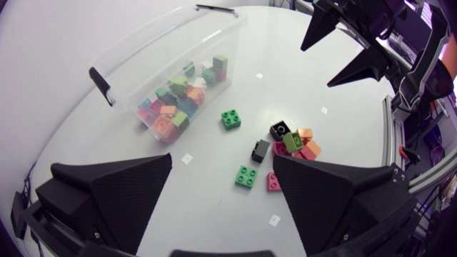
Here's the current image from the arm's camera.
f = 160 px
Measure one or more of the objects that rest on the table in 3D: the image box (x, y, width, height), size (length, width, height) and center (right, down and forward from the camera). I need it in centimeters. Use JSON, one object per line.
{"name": "black toy brick", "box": [251, 139, 19, 24], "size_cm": [3.4, 2.1, 3.2], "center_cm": [5.7, 4.4, 29.1]}

